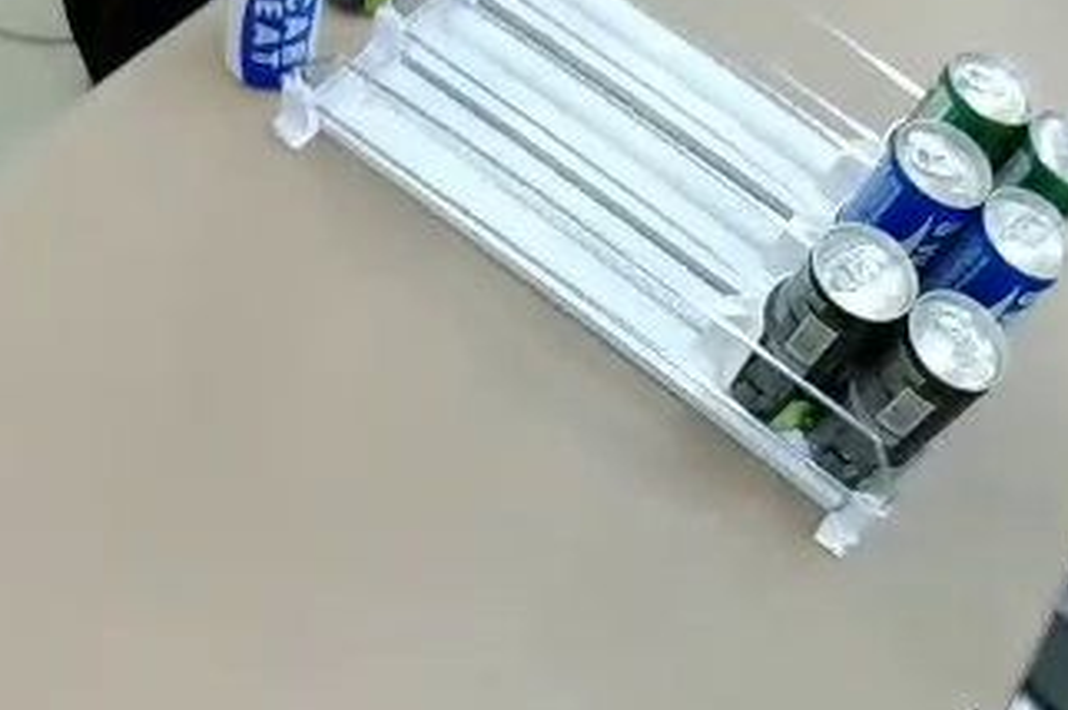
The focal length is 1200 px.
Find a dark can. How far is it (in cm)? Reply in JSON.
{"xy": [854, 290], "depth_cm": 51.4}
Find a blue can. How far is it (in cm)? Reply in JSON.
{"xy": [930, 184], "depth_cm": 53.3}
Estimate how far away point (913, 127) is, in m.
0.547
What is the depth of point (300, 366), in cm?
57.9
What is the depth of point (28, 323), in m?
0.554
